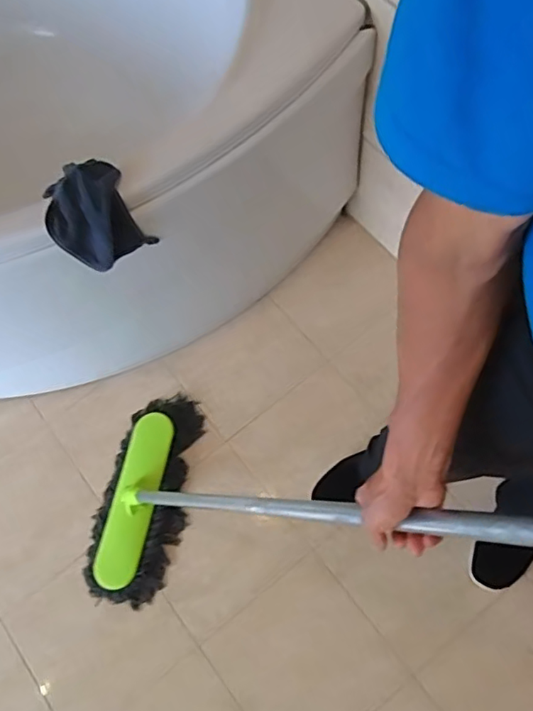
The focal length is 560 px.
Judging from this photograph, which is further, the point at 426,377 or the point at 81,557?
the point at 81,557

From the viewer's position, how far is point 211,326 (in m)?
1.27

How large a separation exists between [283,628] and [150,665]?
0.27 metres

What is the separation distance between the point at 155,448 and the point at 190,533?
7.58 inches

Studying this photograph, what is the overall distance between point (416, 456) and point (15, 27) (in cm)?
151.5

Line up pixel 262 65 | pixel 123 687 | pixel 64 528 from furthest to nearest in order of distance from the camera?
pixel 64 528
pixel 123 687
pixel 262 65

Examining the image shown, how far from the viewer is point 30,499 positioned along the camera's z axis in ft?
3.81

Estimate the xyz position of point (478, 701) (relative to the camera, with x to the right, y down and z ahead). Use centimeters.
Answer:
(39.9, 65.2, 101.5)

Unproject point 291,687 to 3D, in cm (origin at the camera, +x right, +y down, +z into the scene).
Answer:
(4.7, 63.3, 102.8)

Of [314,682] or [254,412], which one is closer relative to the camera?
[314,682]

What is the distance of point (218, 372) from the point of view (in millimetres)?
1266

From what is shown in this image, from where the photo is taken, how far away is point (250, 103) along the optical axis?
84.5 centimetres

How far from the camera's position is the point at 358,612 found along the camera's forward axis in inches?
42.68

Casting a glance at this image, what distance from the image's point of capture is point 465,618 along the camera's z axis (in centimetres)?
106.8

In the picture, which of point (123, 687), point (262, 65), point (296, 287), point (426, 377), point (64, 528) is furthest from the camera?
point (296, 287)

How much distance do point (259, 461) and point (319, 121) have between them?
0.67m

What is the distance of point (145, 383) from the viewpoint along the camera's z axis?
4.160ft

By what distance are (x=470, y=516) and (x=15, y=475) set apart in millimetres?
1005

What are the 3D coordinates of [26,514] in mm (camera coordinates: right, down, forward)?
(-500, 333, 1144)

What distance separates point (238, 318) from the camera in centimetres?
130.7

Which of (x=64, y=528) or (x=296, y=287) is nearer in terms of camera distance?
(x=64, y=528)

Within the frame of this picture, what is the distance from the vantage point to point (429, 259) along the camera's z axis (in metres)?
0.37

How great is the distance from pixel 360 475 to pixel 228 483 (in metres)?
0.28
